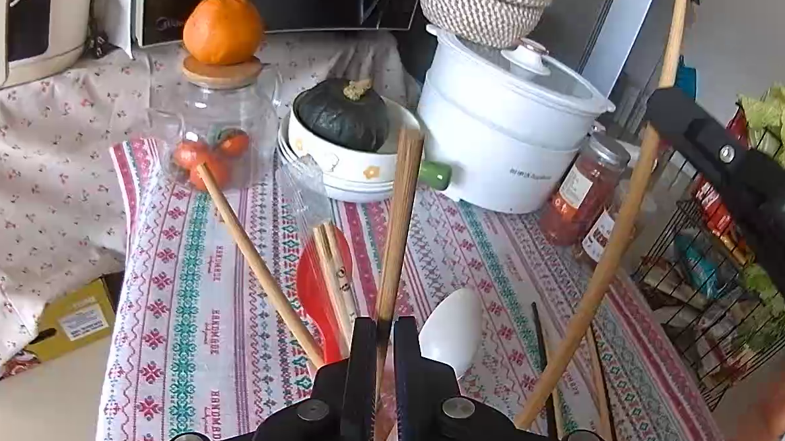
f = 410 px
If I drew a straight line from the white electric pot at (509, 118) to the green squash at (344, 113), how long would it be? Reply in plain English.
They're about 7.0 in apart.
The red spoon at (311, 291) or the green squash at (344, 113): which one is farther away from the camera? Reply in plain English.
Looks like the green squash.
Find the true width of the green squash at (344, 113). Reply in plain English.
Somewhere near 4.0 in.
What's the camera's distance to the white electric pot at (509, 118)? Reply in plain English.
Estimated at 16.3 in.
